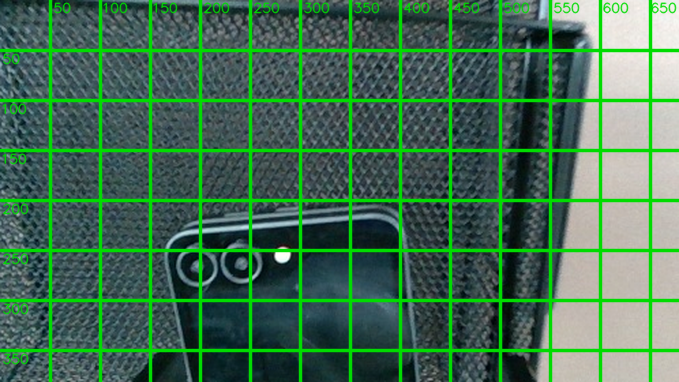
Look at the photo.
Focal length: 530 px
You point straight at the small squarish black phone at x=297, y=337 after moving 1.5 cm to the left and 1.0 cm up.
